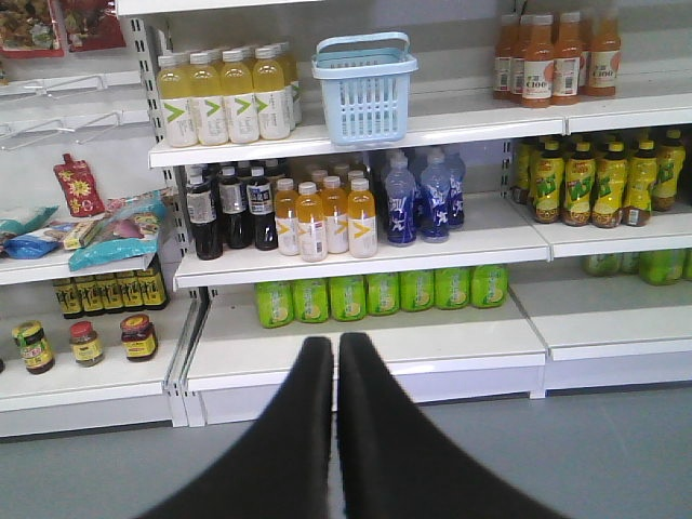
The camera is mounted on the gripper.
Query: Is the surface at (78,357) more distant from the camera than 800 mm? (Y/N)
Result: Y
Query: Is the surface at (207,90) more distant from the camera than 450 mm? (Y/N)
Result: Y
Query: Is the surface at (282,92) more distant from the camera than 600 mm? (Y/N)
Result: Y
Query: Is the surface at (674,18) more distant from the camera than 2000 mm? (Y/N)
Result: N
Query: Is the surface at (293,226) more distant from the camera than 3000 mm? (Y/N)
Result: N
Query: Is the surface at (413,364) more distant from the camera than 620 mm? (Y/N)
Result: Y
